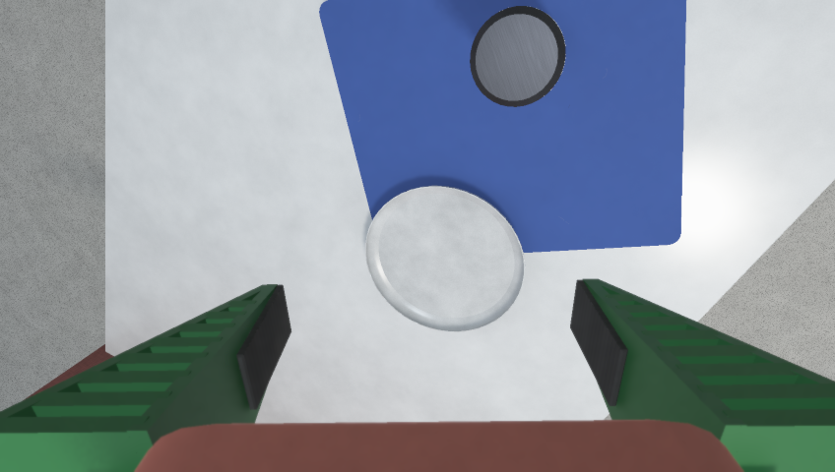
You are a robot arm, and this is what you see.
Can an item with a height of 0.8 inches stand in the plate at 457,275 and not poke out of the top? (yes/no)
no

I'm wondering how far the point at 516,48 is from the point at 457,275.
approximately 10.5 inches

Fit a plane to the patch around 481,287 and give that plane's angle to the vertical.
approximately 90°

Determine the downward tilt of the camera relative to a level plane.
approximately 60°

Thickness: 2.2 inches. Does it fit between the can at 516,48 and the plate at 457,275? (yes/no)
yes

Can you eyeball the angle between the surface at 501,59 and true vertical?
approximately 90°

